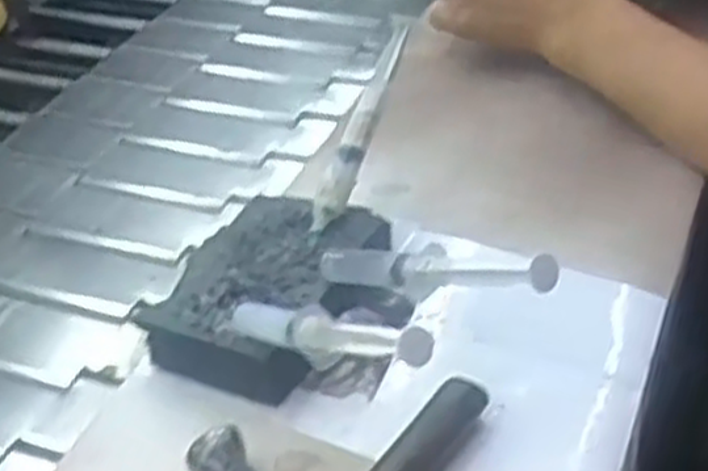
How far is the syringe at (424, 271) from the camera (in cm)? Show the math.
Edge pixels: (320, 273), (557, 280)
True size ≈ 10.6 cm
Apparent size = √((557 − 320)² + (280 − 273)²) = 237 px
Focal length ≈ 1030 px
Depth = focal length × true size ÷ apparent size = 1030 × 10.6 ÷ 237 = 46.1 cm
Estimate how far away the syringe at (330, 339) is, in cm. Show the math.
Edge pixels: (228, 323), (431, 356)
True size ≈ 8.8 cm
Apparent size = √((431 − 228)² + (356 − 323)²) = 206 px
Depth = focal length × true size ÷ apparent size = 1030 × 8.8 ÷ 206 = 44.0 cm
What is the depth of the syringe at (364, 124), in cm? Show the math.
Edge pixels: (403, 18), (317, 232)
True size ≈ 12.9 cm
Apparent size = √((403 − 317)² + (232 − 18)²) = 231 px
Depth = focal length × true size ÷ apparent size = 1030 × 12.9 ÷ 231 = 57.5 cm
